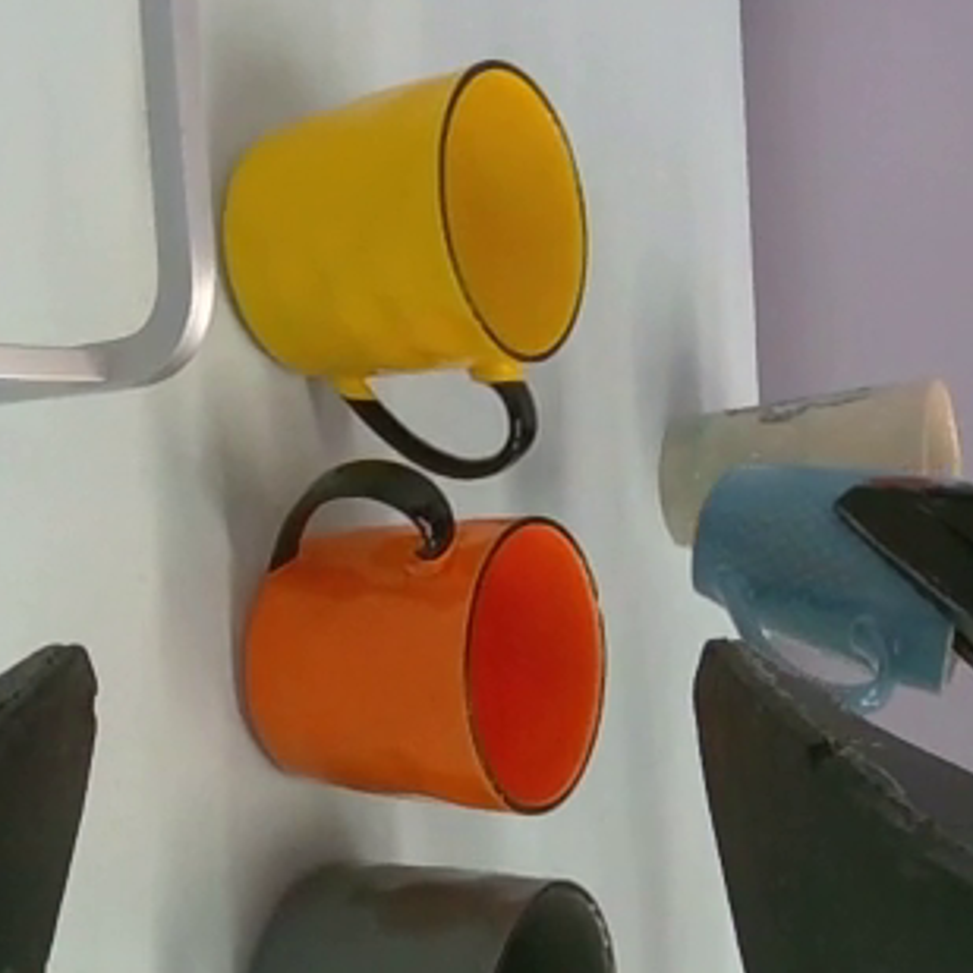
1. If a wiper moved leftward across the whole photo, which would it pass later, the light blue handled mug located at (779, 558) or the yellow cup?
the yellow cup
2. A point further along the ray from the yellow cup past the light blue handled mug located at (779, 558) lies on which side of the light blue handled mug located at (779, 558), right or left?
right
